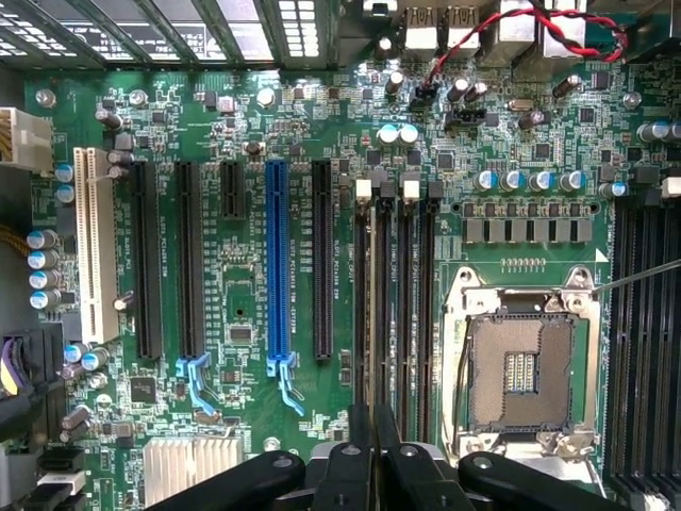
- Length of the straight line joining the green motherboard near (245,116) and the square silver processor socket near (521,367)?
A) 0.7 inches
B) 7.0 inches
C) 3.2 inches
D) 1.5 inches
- B)
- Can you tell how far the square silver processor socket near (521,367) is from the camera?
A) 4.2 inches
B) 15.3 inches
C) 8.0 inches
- C)
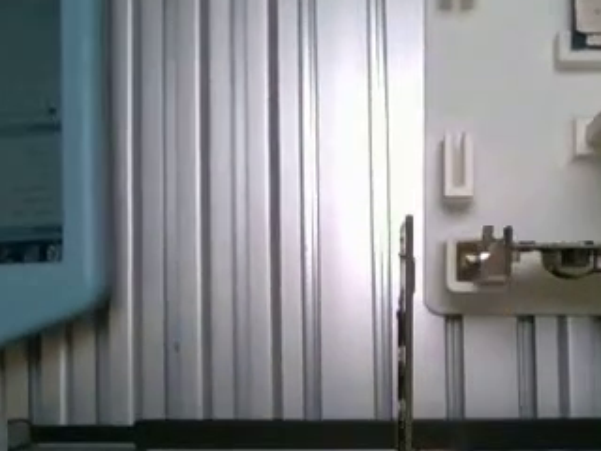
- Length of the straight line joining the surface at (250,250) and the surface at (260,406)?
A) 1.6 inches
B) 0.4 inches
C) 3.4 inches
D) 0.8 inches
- C)
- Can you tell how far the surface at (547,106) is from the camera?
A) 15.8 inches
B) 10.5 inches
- A)
